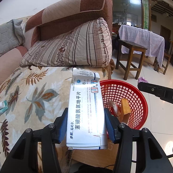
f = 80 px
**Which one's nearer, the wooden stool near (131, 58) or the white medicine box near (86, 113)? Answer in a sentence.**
Between the wooden stool near (131, 58) and the white medicine box near (86, 113), the one that comes first in depth is the white medicine box.

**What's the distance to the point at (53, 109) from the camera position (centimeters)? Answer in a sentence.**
The point at (53, 109) appears at a camera distance of 23.1 centimeters.

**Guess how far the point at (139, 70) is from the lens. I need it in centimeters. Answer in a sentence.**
The estimated depth of the point at (139, 70) from the camera is 93.9 centimeters.

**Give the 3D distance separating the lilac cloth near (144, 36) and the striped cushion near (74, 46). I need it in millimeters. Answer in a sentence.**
The actual distance between the lilac cloth near (144, 36) and the striped cushion near (74, 46) is close to 1482 millimeters.

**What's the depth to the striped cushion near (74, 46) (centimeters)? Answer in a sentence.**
Looking through the camera, the striped cushion near (74, 46) is about 40.9 centimeters away.

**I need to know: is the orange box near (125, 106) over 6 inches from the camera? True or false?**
True

